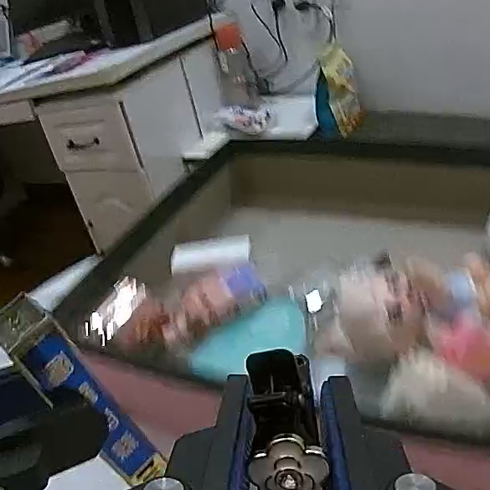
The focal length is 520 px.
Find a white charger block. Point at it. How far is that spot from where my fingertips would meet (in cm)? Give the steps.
Where the fingertips would meet: at (287, 406), depth ≈ 12.9 cm
White charger block: at (203, 255), depth ≈ 29.7 cm
Forward = object depth − fingertip depth = 29.7 − 12.9 = 16.8 cm
Right of the fingertips ≈ -4.7 cm
Down from the fingertips ≈ -4.2 cm
Total distance = √(forward² + right² + down²) = √(16.8² + (-4.7)² + (-4.2)²) = 17.9 cm
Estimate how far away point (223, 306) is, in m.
0.251
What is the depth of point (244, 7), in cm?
131.6
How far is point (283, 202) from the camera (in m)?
0.402
